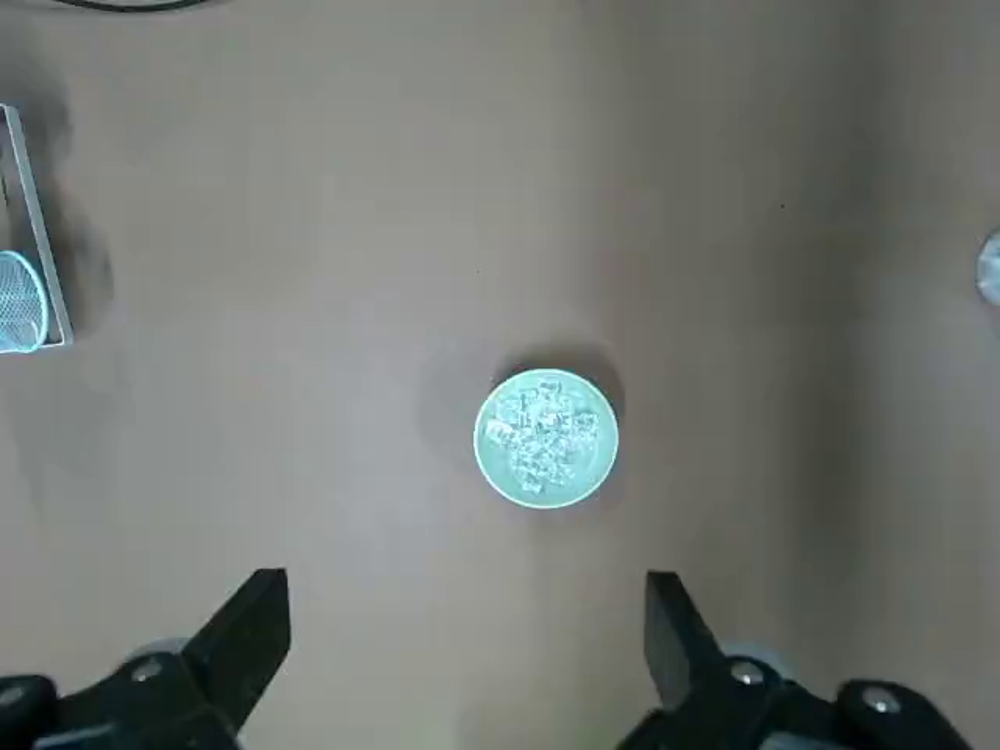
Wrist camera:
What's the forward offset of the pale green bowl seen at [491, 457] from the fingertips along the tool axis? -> 434 millimeters from the fingertips.
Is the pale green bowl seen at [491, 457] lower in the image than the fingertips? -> No.
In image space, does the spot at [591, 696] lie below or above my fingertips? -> The spot at [591, 696] appears below the fingertips in the shot.
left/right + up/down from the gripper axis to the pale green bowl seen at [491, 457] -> It's 10 millimeters left and 77 millimeters down in the gripper's frame.
